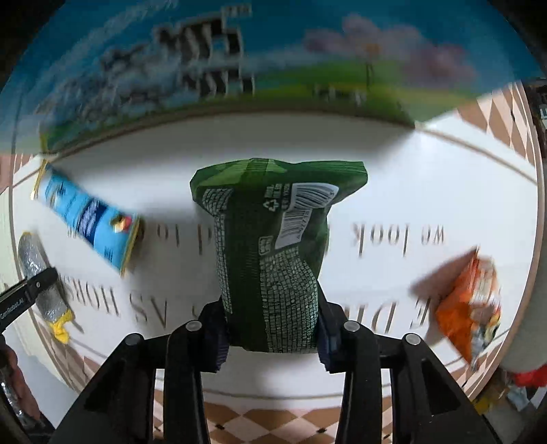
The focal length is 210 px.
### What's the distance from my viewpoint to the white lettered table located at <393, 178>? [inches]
The depth is 4.0 inches.

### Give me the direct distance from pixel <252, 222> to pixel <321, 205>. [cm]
Roughly 2.5 centimetres.

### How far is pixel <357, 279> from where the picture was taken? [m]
Roughly 0.111 metres.

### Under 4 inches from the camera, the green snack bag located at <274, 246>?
yes

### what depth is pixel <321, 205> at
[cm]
Its depth is about 7.2 centimetres.

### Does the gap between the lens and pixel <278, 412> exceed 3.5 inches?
yes

